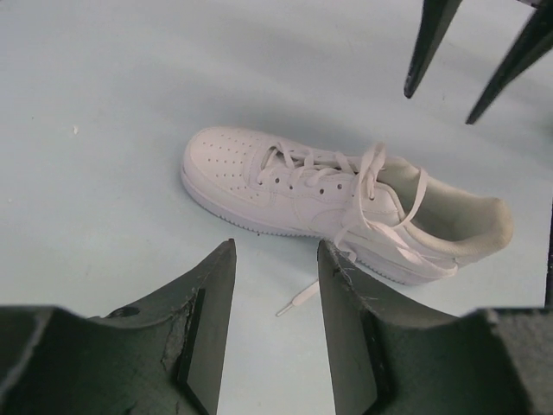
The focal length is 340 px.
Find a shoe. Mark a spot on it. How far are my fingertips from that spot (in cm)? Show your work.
Where the fingertips would meet: at (275, 250), depth: about 14.9 cm
Shoe: at (454, 226), depth: about 30.0 cm
Forward = object depth - fingertip depth = 30.0 - 14.9 = 15.1 cm
Right of the fingertips: about 15.8 cm
Down from the fingertips: about -0.3 cm
Straight-line distance = sqrt(forward^2 + right^2 + down^2) = sqrt(15.1^2 + 15.8^2 + (-0.3)^2) = 21.9 cm
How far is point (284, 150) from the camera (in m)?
0.289
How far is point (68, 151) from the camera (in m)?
0.337
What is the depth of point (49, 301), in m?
0.288
